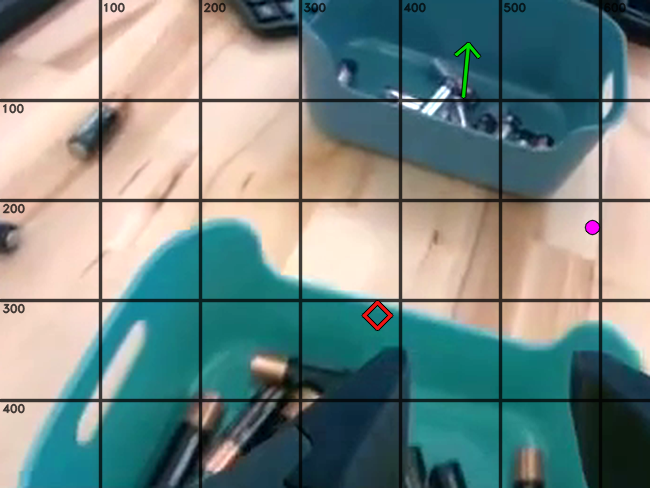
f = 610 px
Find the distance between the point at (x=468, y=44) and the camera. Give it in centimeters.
45.6
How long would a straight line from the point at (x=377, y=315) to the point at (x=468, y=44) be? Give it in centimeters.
27.2
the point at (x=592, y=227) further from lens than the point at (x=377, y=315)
yes
